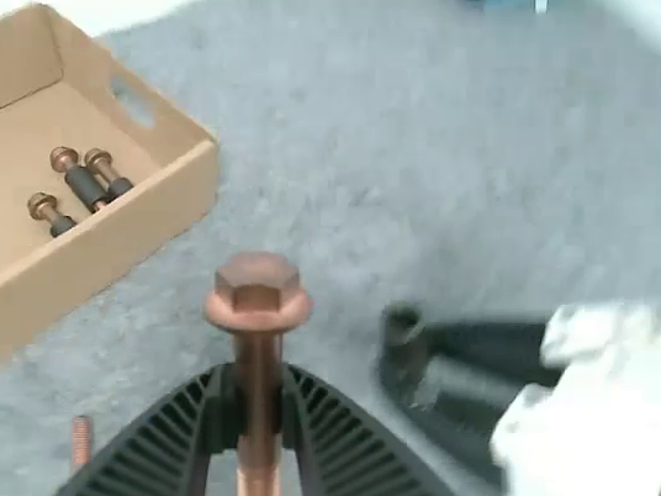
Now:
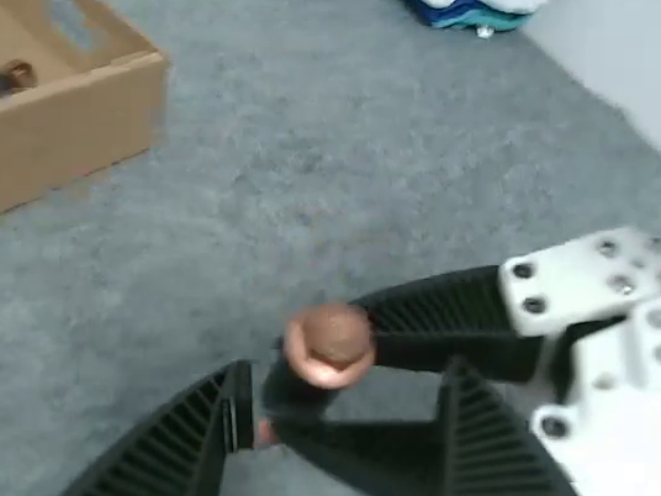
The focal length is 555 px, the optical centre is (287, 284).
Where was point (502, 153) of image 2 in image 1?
[557, 152]
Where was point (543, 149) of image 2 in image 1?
[603, 140]
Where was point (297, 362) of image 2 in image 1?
moved
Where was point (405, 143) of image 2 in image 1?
[452, 160]
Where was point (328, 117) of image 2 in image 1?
[374, 145]
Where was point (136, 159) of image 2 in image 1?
[201, 222]
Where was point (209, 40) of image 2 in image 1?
[257, 83]
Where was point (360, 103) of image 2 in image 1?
[406, 122]
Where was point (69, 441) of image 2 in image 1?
hidden
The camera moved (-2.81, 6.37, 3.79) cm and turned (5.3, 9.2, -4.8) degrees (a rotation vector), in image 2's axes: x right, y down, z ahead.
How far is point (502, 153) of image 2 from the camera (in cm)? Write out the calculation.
Same point in image 1: (557, 152)
Lens distortion: small
Corrected for the turn = (557, 152) rotated by (-5.3, -9.2, 4.8) degrees = (458, 229)
Shift in y = 229 - 153 = 76 px
Pixels from centre = 229 - 284 = -55 px
Depth = (focal length × move down - pixels from centre × move ahead) / shift = (555 × 6.37 - (-55) × 3.79) / 76 = (3535.35 - (-208.45)) / 76 = 3743.8 / 76 = 49.3 cm
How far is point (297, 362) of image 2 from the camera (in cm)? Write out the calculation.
Same point in image 1: it moved, so can't triangulate
Depth ≈ 12.4 cm
